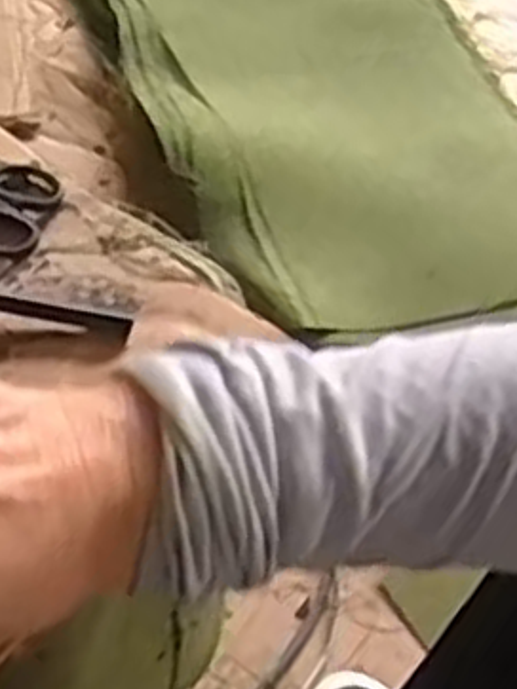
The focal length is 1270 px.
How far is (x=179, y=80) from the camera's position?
1.171m

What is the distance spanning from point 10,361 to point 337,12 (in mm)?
754

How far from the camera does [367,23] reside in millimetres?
1261

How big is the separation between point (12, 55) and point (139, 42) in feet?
0.408

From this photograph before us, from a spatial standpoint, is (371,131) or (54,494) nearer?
(54,494)

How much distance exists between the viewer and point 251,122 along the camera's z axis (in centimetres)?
111.4

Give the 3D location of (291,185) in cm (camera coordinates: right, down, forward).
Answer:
(2.8, -13.7, 108.1)

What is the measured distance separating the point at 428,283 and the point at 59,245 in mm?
472

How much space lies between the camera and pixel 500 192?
1.146 meters

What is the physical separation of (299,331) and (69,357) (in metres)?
0.392

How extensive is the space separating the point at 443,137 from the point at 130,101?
0.962ft

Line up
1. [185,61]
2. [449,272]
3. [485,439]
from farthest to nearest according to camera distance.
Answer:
[185,61] > [449,272] > [485,439]

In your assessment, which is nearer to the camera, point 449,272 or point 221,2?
point 449,272

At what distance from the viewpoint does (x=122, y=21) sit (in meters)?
1.223

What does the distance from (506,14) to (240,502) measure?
3.768 ft

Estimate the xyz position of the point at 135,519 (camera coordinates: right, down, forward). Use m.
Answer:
(-0.029, 0.041, 0.302)

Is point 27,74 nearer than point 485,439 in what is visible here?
No

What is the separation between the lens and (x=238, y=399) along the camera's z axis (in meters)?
0.312

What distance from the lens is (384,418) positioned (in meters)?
0.321

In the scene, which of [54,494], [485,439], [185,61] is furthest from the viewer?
[185,61]

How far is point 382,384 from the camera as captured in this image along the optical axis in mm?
329

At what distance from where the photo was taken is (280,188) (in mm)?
1079

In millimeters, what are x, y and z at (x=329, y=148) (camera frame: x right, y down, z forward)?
(63, -174, 1119)
